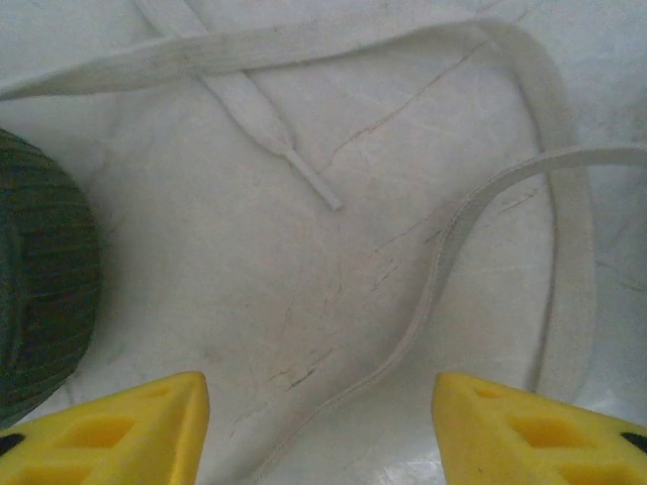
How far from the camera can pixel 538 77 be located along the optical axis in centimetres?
9.4

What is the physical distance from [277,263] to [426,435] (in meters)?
0.061

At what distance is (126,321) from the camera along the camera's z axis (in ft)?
0.368

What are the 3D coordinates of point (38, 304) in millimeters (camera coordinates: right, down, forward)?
(-58, 13, 81)

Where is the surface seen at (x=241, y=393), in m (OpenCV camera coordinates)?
(-0.021, 0.042, 0.111)

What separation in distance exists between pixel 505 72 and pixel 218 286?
0.297 feet

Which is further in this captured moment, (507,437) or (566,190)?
(566,190)

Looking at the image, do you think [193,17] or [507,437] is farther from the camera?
[193,17]

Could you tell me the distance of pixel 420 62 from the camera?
3.81 inches

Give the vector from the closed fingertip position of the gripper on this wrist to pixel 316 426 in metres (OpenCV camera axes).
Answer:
(-0.001, 0.015, 0.016)

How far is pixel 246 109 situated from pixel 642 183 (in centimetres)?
9.8

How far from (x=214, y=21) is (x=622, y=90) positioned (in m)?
0.101

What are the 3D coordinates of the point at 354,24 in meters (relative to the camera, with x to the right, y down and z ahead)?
(0.009, -0.054, 0.097)

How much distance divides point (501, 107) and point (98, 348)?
127 mm

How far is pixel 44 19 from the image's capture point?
106 mm

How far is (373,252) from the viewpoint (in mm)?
103

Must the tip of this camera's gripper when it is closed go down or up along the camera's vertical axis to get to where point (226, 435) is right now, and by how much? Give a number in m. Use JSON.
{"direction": "down", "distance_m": 0.020}

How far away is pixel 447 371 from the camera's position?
10.3cm

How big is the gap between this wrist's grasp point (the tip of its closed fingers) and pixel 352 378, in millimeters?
16

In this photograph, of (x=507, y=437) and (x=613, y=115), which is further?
(x=613, y=115)

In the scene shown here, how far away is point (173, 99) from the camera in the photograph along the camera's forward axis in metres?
0.104

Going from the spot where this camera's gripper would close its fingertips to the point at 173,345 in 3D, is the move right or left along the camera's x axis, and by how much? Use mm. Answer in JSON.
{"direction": "left", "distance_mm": 41}

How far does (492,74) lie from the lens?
0.312ft

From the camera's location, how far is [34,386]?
0.291 feet

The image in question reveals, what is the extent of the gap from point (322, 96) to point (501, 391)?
79 millimetres
